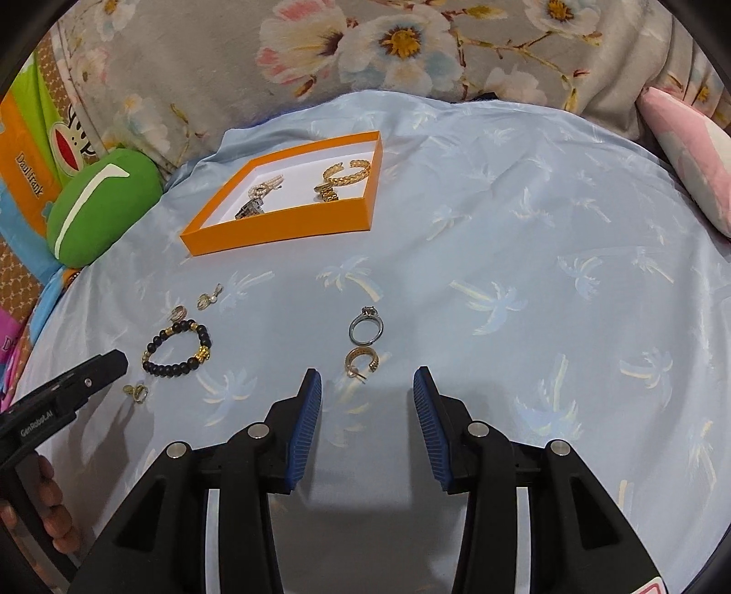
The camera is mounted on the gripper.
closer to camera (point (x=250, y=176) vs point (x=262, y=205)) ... point (x=262, y=205)
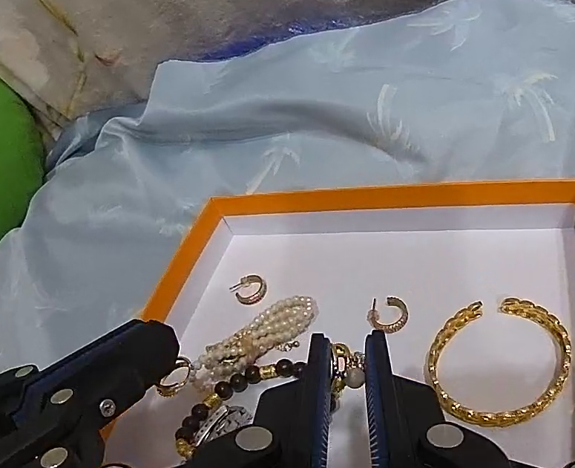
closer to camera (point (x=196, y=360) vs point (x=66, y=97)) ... point (x=196, y=360)
